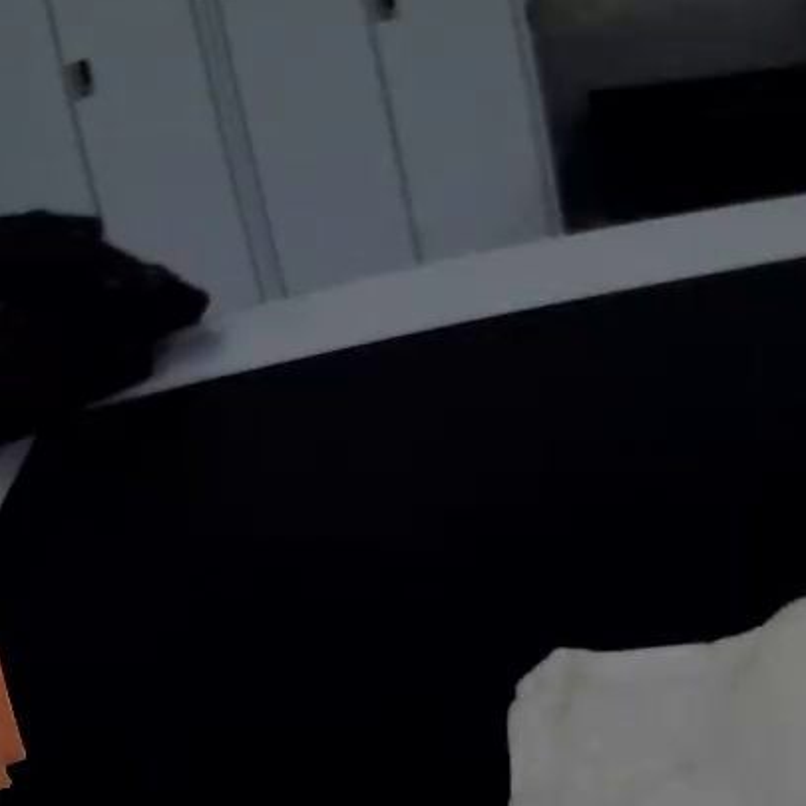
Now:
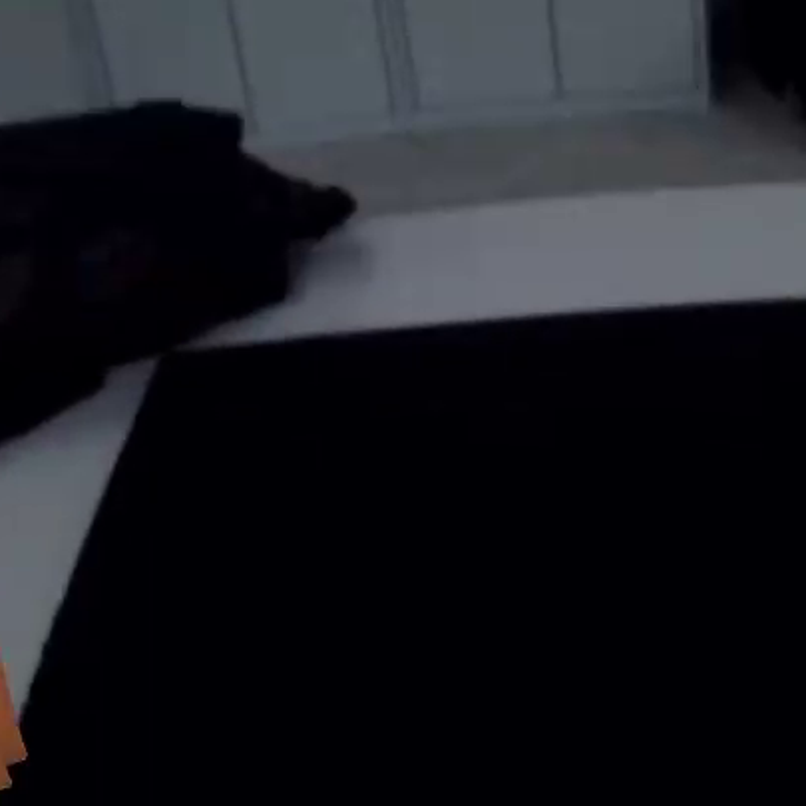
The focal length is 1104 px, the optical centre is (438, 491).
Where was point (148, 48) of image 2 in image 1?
hidden
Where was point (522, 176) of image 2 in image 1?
hidden
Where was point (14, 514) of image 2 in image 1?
out of view
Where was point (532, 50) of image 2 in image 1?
[388, 222]
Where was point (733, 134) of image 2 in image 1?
hidden
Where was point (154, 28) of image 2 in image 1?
hidden
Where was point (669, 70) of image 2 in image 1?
[523, 224]
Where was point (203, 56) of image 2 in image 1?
hidden
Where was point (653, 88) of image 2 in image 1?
[509, 244]
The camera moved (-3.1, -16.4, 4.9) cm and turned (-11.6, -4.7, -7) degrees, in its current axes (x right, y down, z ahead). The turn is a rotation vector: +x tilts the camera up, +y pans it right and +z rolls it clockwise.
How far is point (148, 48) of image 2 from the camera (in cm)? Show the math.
Match in image 1: hidden, so can't triangulate
Estimated depth ~ 312.6 cm
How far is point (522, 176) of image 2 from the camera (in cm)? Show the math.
Match in image 1: hidden, so can't triangulate
Estimated depth ~ 289.0 cm
